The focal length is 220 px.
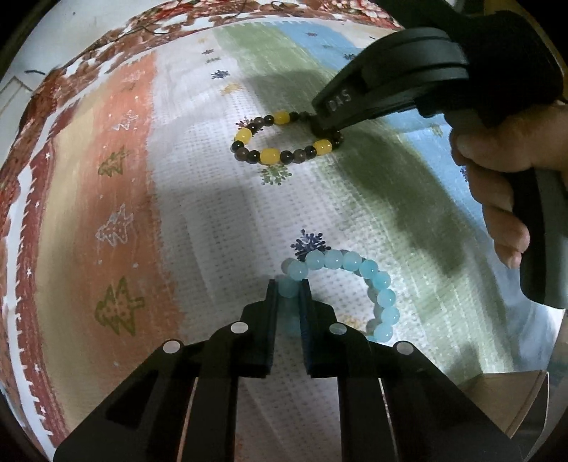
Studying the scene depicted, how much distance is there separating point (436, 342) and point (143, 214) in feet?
0.733

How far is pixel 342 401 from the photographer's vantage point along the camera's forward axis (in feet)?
0.157

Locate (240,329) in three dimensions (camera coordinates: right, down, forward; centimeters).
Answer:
(-1.8, 3.6, 7.7)

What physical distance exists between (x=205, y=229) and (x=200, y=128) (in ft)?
0.323

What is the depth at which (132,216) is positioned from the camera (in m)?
0.131

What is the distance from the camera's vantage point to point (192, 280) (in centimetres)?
11.8

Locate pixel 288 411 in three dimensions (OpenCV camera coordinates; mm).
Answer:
(0, 97, 92)

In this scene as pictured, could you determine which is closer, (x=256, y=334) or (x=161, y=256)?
(x=256, y=334)

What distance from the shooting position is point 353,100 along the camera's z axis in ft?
0.242

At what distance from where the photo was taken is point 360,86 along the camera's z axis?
0.214 ft

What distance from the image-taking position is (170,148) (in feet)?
0.506

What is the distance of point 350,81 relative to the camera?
6.7 centimetres

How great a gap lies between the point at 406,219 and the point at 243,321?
12.6 cm

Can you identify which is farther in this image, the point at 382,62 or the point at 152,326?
the point at 152,326

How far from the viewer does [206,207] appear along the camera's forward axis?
136mm

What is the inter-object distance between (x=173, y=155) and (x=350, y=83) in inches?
5.69

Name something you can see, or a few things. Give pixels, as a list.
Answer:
- light blue bead bracelet (358,266)
